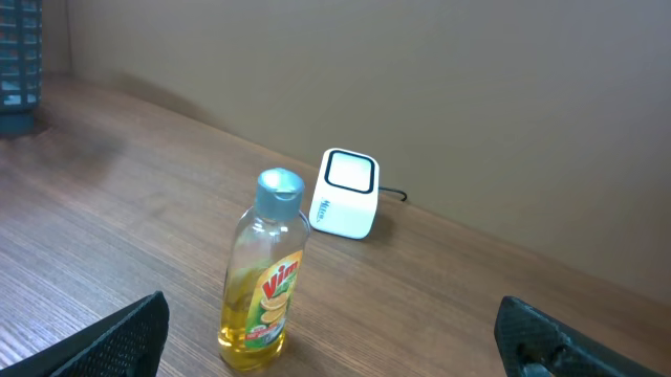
Prompt: Tell which is farther away: the Vim bottle at (268,283) or the scanner at (347,193).
Response: the scanner

Prompt: Work out how far pixel (424,271) is from the camera's viewpoint.
Response: 45.3 centimetres

Prompt: How far is pixel (19,24) from where the picture was taken?
Response: 49.3 centimetres

Prompt: distance camera pixel (252,151)
Response: 68.7 centimetres

